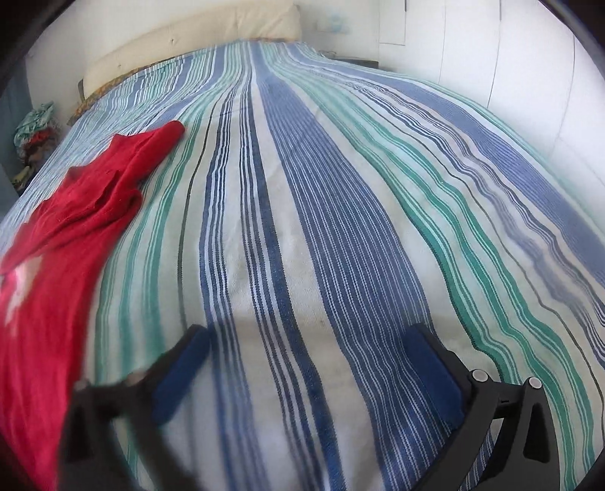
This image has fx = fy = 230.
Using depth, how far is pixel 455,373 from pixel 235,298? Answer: My estimate is 9.6 centimeters.
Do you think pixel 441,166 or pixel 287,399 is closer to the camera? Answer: Pixel 287,399 sits closer.
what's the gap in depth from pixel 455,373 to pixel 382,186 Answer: by 9.0 centimeters
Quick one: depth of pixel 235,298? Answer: Its depth is about 10.6 centimeters.
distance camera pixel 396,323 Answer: Roughly 9.6 centimeters from the viewpoint.
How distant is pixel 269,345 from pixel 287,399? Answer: approx 2.4 centimeters
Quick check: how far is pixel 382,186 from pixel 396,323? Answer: approx 9.5 centimeters
